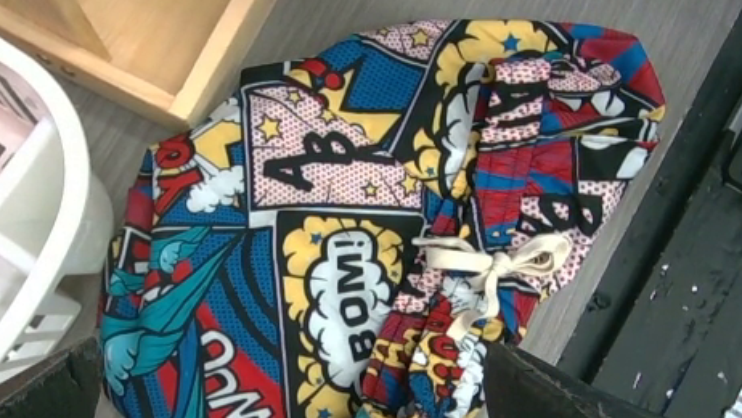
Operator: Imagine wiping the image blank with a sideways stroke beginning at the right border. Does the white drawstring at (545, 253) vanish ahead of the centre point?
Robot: Yes.
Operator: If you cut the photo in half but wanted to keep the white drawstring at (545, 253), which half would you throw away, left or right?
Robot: Left.
